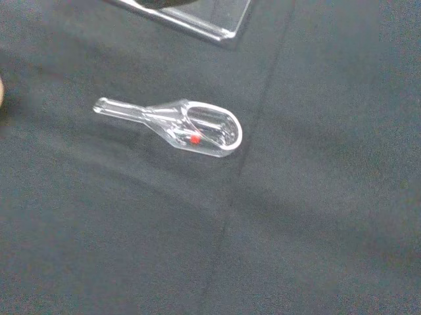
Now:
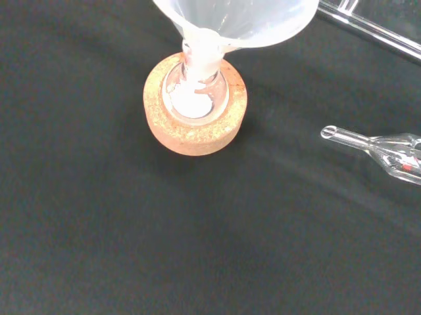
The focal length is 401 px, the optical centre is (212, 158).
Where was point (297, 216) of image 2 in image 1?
[65, 200]
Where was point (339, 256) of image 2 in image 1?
[114, 240]
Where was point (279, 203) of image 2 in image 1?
[43, 188]
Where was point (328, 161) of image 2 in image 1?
[107, 139]
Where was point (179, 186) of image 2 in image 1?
out of view
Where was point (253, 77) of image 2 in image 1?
[21, 57]
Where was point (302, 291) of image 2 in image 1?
[65, 285]
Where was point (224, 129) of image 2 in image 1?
out of view
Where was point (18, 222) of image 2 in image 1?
out of view
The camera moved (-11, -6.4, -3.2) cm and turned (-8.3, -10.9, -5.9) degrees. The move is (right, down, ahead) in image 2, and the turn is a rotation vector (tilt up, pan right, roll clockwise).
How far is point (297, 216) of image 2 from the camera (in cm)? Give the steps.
In image 1: (65, 200)
Lens distortion: small
With the camera's turn undone = (65, 200) rotated by (8.3, 10.9, 5.9) degrees = (147, 130)
Shift in x = 147 - 297 = -150 px
Pixels from centre = 147 - 212 = -65 px
Depth = (focal length · move right - pixels from centre · move ahead) / shift = (401 · (-11) - (-65) · (-3.2)) / (-150) = (-4411 - 208) / (-150) = -4619 / (-150) = 30.8 cm
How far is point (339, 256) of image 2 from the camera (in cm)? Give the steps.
In image 1: (114, 240)
Lens distortion: small
With the camera's turn undone = (114, 240) rotated by (8.3, 10.9, 5.9) degrees = (189, 173)
Shift in x = 189 - 339 = -150 px
Pixels from centre = 189 - 212 = -23 px
Depth = (focal length · move right - pixels from centre · move ahead) / shift = (401 · (-11) - (-23) · (-3.2)) / (-150) = (-4411 - 73.6) / (-150) = -4484.6 / (-150) = 29.9 cm
